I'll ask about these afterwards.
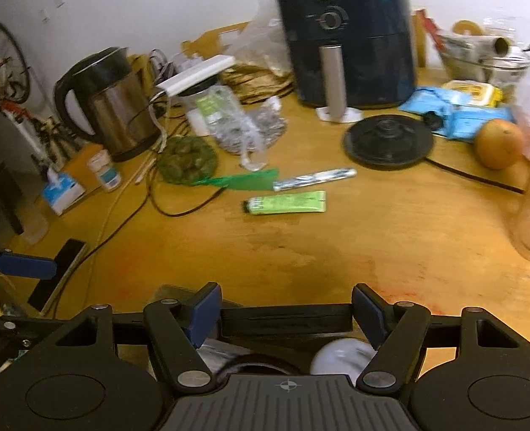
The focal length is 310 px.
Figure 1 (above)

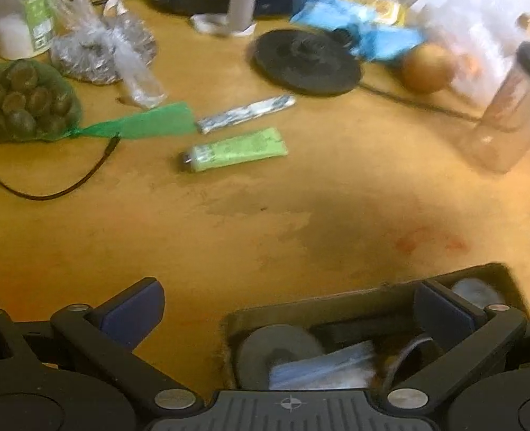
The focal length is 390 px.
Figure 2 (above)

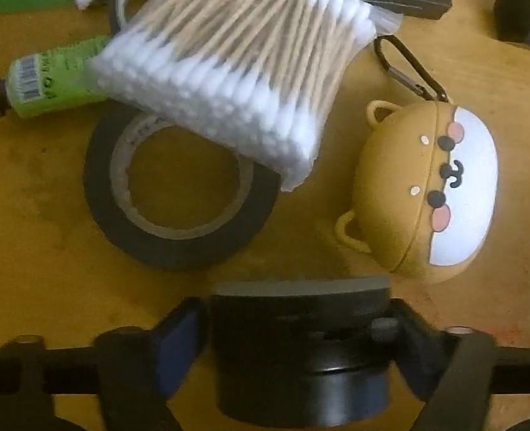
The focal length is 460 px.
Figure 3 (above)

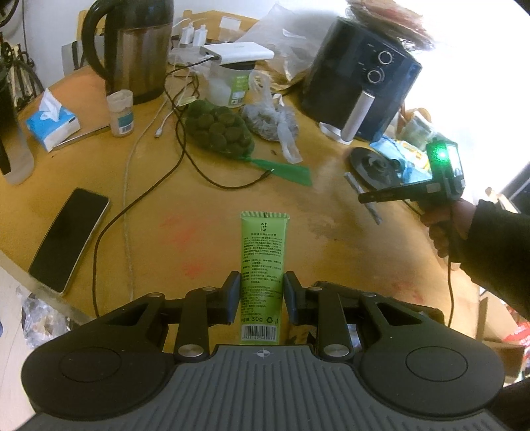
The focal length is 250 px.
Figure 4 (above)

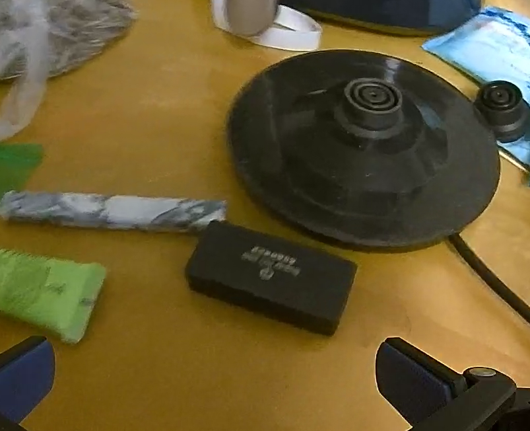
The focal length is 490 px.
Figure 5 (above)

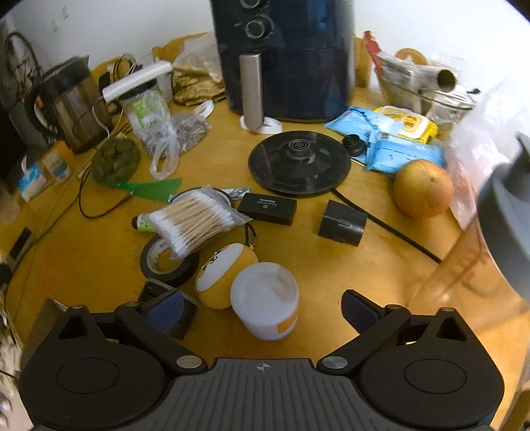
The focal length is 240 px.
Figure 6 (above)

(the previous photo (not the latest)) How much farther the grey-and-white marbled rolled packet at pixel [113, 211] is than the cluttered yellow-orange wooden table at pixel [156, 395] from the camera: 5 cm.
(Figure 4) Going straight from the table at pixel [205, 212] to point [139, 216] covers 8 cm.
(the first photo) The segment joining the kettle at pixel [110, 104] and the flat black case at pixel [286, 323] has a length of 69 cm.
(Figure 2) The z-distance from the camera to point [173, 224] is 30 cm.
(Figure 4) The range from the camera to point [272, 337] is 12 cm.
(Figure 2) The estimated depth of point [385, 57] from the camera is 49 cm.
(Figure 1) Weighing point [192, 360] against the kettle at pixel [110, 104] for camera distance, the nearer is point [192, 360].
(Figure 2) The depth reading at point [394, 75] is 48 cm.
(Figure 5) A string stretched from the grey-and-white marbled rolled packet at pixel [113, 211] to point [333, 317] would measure 12 cm.
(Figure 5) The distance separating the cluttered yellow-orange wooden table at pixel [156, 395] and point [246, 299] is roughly 5 cm.
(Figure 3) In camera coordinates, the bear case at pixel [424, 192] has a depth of 14 cm.
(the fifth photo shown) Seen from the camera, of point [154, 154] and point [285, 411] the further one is point [154, 154].
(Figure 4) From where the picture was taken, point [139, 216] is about 25 cm away.
